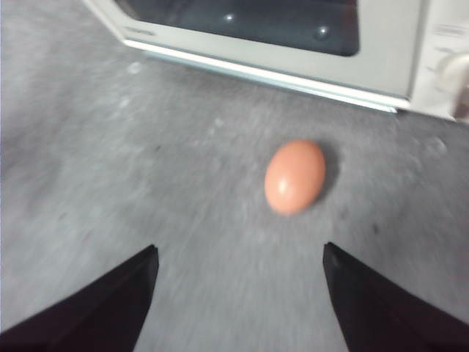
Query: Report fingertip-to-egg at pixel x=295, y=175 range. Measure in mm. Return JSON.
Result: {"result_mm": 129}
